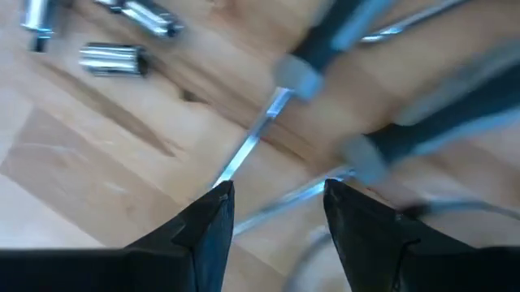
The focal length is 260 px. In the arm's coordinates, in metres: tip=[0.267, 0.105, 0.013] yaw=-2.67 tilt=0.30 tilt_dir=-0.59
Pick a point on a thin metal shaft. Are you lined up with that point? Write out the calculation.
Thin metal shaft: at (391, 31)
Spot straight below the gripper: (289, 179)
Error right in the image ≈ 0.046 m
Error up in the image ≈ 0.071 m
Image right, in the arm's axes = (cos(yaw), sin(yaw)) = (cos(-2.67), sin(-2.67)) = (-0.891, -0.454)
Image up, in the arm's axes = (-sin(yaw), cos(yaw)) = (0.454, -0.891)
Move = error right · image right + error up · image up = 0.046 · (-0.891, -0.454) + 0.071 · (0.454, -0.891) = (-0.009, -0.084) m
Target = tip + move = (0.267, 0.105) + (-0.009, -0.084) = (0.258, 0.021) m
Distance to move = √((-0.009)² + (-0.084)²) = 0.084 m
Lined up (within 0.02 m)? 0.084 ≥ 0.02, so no
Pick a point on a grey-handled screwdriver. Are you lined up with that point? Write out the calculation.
Grey-handled screwdriver: at (472, 105)
Spot straight below the gripper: (289, 179)
Error right in the image ≈ 0.071 m
Error up in the image ≈ 0.036 m
Image right, in the arm's axes = (cos(yaw), sin(yaw)) = (cos(-2.67), sin(-2.67)) = (-0.891, -0.454)
Image up, in the arm's axes = (-sin(yaw), cos(yaw)) = (0.454, -0.891)
Move = error right · image right + error up · image up = 0.071 · (-0.891, -0.454) + 0.036 · (0.454, -0.891) = (-0.047, -0.064) m
Target = tip + move = (0.267, 0.105) + (-0.047, -0.064) = (0.220, 0.041) m
Distance to move = √((-0.047)² + (-0.064)²) = 0.079 m
Lined up (within 0.02 m)? 0.079 ≥ 0.02, so no
